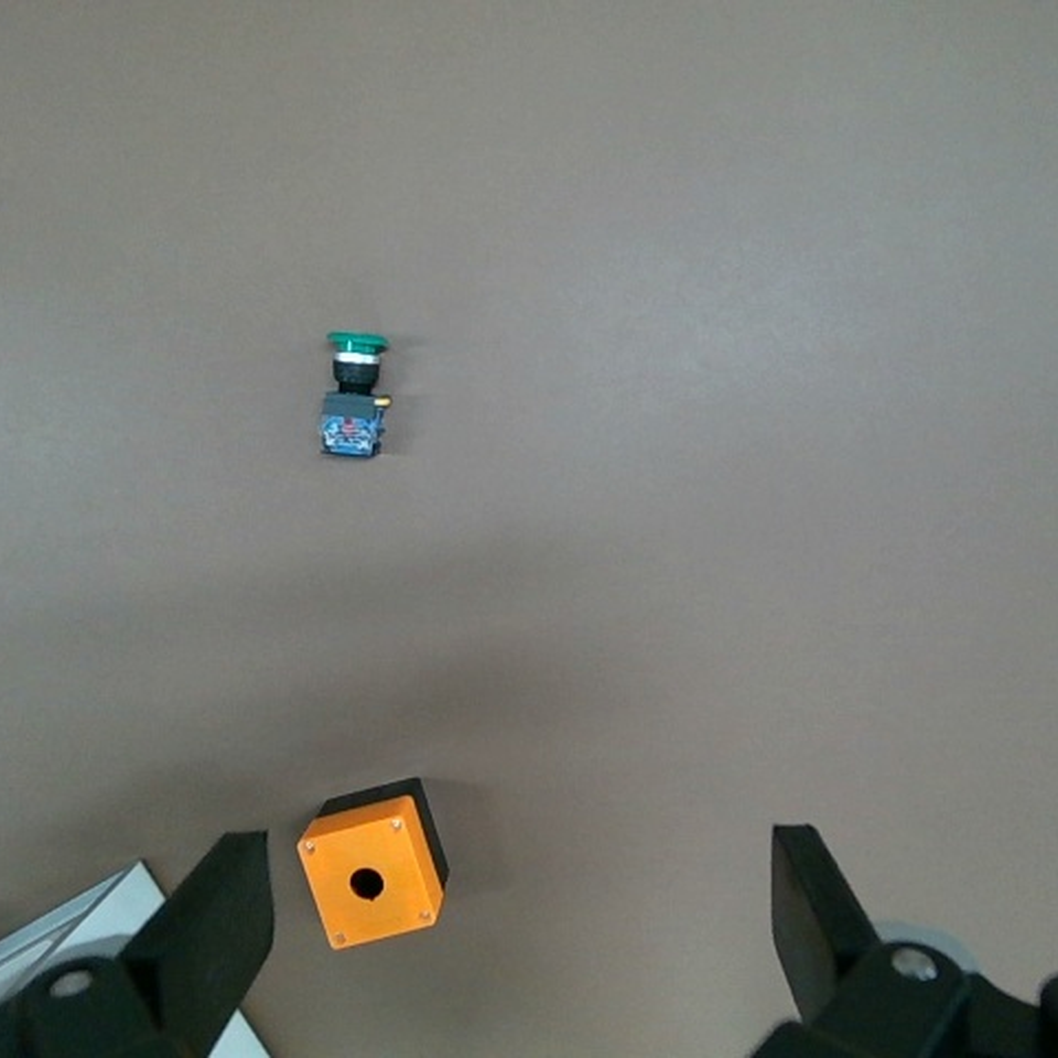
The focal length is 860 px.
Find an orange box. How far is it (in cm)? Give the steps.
Position in the image: (371, 865)
Edge pixels: (355, 802), (392, 938)
Span in pixels = sqrt((392 - 355)**2 + (938 - 802)**2) = 141 px
True span ~ 9.1 cm
Depth = focal length * true span / span in pixels = 860 * 9.1 / 141 = 55.5 cm
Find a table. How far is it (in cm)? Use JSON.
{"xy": [860, 441], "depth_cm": 57.2}
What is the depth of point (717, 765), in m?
0.604
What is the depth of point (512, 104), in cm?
54.3
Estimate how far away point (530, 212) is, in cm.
55.3
